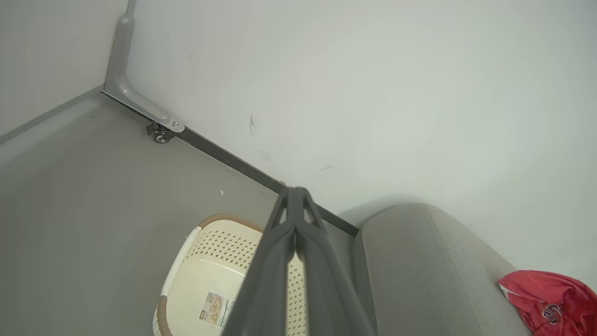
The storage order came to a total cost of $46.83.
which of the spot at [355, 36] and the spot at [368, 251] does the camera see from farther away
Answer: The spot at [368, 251].
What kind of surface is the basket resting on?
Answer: A plain grey floor.
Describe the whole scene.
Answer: A grey gripper points down toward a cream plastic basket with a brown rim on a grey floor. To the right is a rounded grey upholstered piece of furniture with a red cloth item on it. A plain white wall with a few scuff marks runs behind them.
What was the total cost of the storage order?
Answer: The total cost was $46.83.
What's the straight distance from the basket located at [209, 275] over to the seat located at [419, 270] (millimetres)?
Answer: About 470 millimetres.
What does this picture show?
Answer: It shows a robot gripper above a cream basket on the floor, beside grey upholstered furniture with a red fabric item on it.
